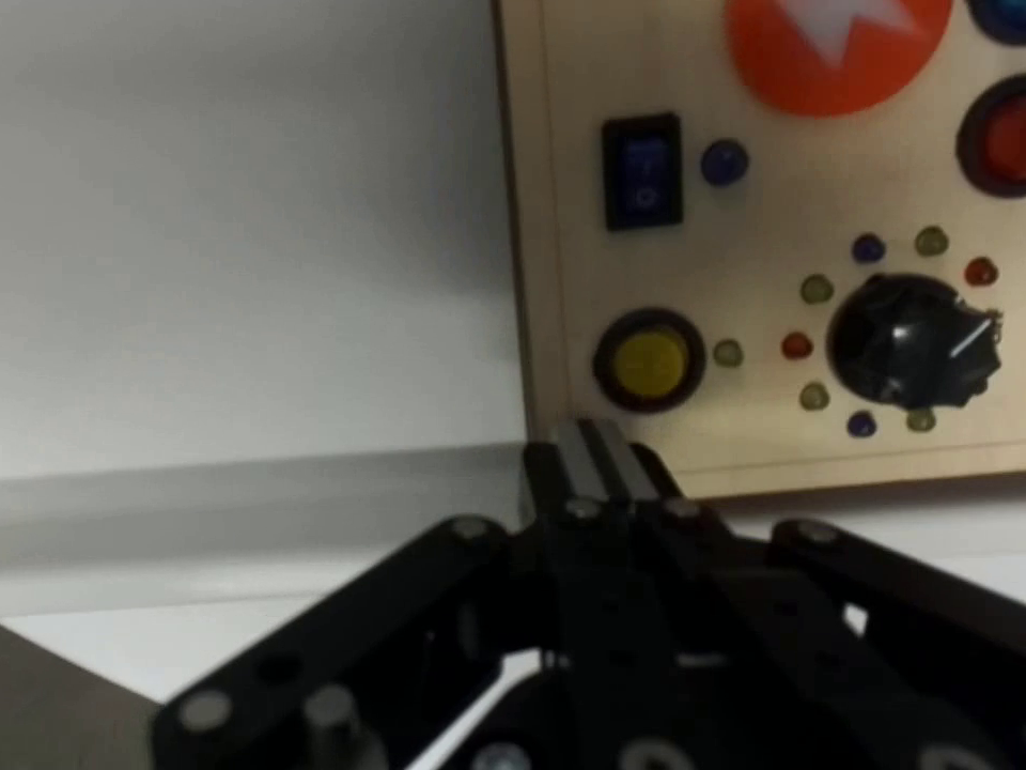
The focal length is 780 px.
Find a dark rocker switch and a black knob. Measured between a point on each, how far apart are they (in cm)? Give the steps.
Dark rocker switch: pixel (644, 170), depth: about 15.2 cm
Black knob: pixel (914, 339), depth: about 15.1 cm
Difference across the image: about 6.1 cm
Depth difference = 15.2 - 15.1 = 0.1 cm
Straight-line distance = sqrt(difference across the image^2 + depth difference^2) = sqrt(6.1^2 + 0.1^2) = 6.1 cm
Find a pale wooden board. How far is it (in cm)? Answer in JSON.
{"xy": [760, 427], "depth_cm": 16.9}
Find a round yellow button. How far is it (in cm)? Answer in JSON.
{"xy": [651, 364], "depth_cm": 16.3}
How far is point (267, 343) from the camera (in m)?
0.191
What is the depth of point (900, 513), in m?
0.174
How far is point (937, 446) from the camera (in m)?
0.167
